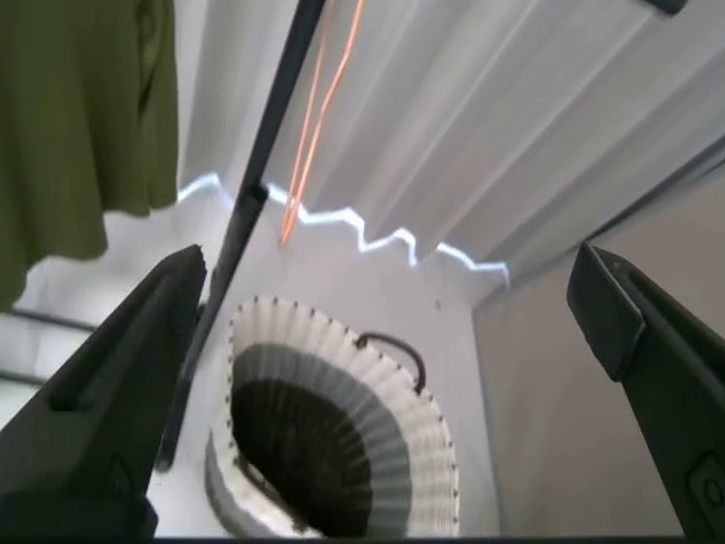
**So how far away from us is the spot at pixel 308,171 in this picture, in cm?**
The spot at pixel 308,171 sits about 142 cm away.

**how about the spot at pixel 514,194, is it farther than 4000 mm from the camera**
No

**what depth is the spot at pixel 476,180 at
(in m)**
Approximately 1.39 m.

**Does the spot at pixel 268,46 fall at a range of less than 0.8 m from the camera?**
No

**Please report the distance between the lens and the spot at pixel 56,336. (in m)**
I'd estimate 1.09 m.

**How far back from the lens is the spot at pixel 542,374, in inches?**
Around 54 in.

